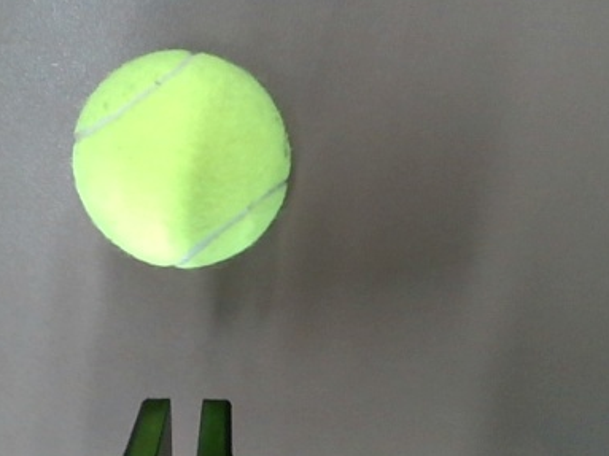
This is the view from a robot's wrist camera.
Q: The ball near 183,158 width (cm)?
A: 6.5 cm
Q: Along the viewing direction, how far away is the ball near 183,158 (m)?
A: 0.174 m
